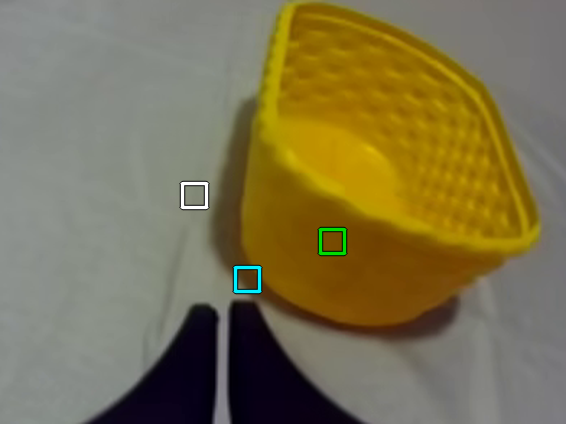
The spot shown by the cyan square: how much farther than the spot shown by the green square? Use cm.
6.2
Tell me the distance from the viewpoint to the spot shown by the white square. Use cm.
36.5
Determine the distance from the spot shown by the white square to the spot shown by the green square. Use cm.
12.4
